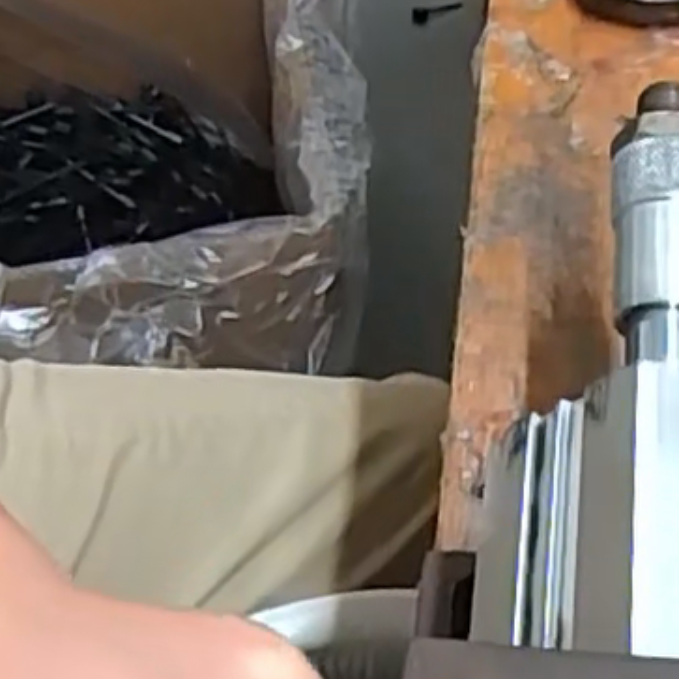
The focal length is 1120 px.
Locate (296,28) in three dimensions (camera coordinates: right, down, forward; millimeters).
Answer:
(-27, -196, 695)

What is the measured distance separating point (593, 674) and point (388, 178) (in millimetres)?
1140

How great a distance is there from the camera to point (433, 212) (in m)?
1.290

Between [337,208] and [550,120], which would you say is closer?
[550,120]

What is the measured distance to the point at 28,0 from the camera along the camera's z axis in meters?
0.821

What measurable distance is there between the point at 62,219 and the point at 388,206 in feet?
1.654

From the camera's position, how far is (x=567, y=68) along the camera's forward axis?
0.345 metres

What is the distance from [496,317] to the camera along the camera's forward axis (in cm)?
30.8

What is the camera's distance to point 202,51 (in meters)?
0.876

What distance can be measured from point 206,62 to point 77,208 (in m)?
0.155

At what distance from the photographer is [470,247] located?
1.036ft

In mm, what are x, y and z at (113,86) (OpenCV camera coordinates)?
(-185, -207, 908)

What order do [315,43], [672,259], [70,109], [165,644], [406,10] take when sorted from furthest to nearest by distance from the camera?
[406,10], [70,109], [315,43], [672,259], [165,644]

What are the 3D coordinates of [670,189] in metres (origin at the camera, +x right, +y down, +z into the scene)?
(0.071, -0.032, 0.237)

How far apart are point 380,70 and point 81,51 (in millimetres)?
449

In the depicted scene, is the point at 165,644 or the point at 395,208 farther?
the point at 395,208

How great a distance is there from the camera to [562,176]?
32.7cm

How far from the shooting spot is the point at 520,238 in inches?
12.52

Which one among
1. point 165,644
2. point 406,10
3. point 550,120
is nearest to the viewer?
point 165,644

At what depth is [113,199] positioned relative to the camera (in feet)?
2.901

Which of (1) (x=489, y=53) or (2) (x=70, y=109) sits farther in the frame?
(2) (x=70, y=109)

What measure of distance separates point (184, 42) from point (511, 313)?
0.627 metres

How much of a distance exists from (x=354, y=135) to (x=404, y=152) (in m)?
0.623
